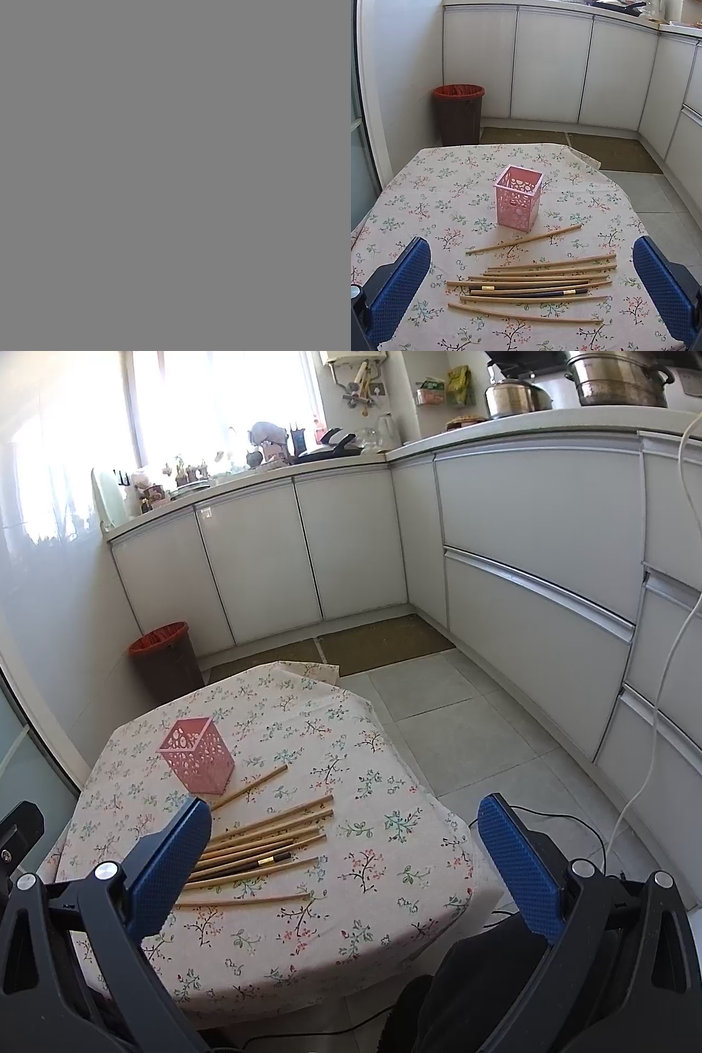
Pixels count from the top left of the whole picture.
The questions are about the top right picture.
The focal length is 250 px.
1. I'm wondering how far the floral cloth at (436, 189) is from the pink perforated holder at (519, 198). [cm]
24.5
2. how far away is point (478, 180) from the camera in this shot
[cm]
62.0
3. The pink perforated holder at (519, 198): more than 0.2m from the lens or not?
Yes
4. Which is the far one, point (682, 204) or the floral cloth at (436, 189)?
point (682, 204)
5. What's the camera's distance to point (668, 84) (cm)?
109.3
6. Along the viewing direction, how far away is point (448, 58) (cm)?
123.3
